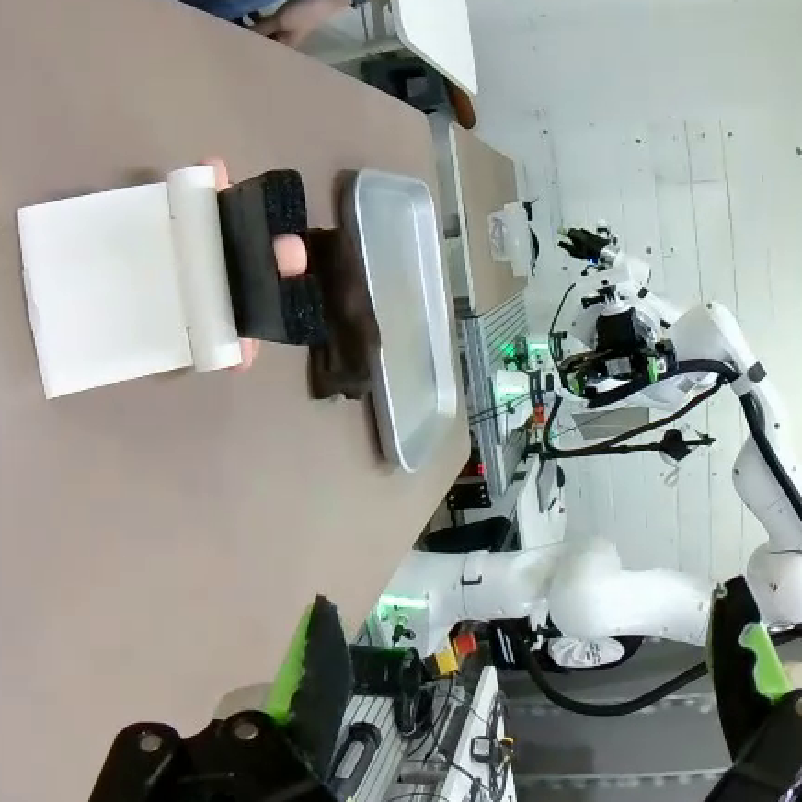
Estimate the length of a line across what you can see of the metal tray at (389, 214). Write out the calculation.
Physical size ~ 36.7 cm
Edges: (382, 171), (428, 456)
Size in pixels = sqrt((428 - 382)**2 + (456 - 171)**2) = 289 px
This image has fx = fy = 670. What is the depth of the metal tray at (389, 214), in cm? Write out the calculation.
Depth = focal length * physical size / size in pixels = 670 * 36.7 / 289 = 85.1 cm
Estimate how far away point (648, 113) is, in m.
3.456
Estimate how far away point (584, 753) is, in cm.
314.9
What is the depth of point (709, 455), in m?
3.801
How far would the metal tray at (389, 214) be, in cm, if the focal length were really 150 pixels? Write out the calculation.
Depth = focal length * physical size / size in pixels = 150 * 36.7 / 289 = 19.0 cm
